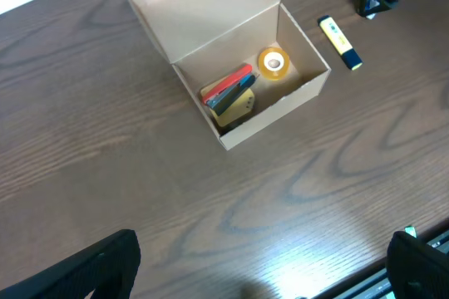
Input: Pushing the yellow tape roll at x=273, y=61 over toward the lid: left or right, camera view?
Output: Left.
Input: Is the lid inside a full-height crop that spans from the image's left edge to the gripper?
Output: Yes.
